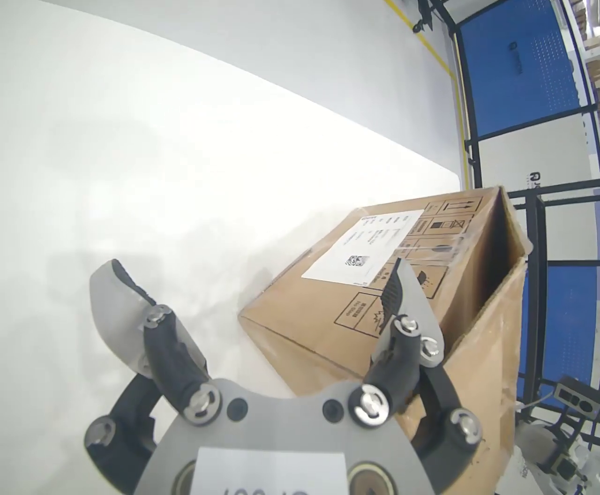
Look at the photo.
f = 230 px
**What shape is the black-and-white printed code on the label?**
Roughly square

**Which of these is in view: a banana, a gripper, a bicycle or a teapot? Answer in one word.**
Gripper

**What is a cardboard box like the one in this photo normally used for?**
It is used for packing, storing and shipping goods.

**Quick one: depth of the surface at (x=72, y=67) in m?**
roughly 0.141 m

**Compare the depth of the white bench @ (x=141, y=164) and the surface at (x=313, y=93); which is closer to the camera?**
the white bench @ (x=141, y=164)

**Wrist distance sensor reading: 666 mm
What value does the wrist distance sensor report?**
666 mm

